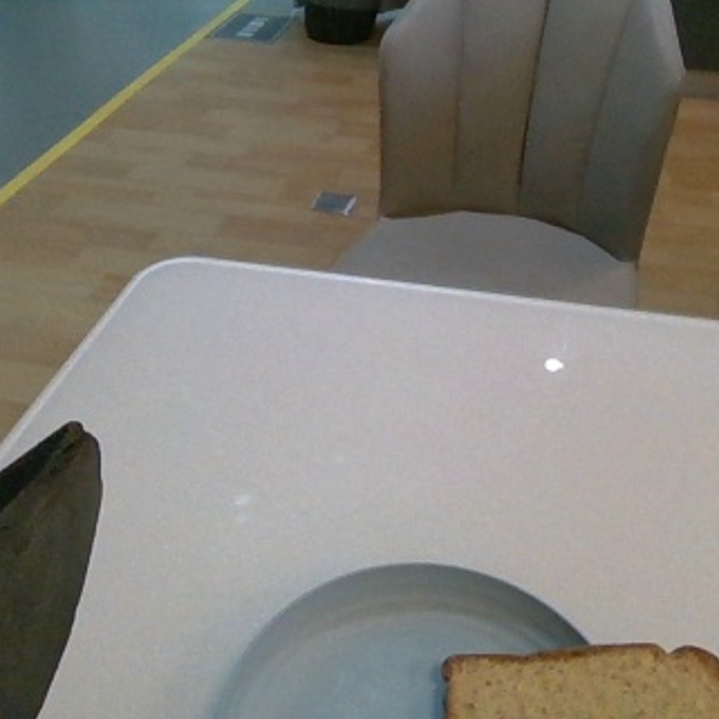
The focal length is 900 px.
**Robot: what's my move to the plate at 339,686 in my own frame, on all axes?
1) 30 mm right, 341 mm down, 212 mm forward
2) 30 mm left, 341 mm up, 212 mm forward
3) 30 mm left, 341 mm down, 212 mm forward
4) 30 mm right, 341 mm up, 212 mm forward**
3

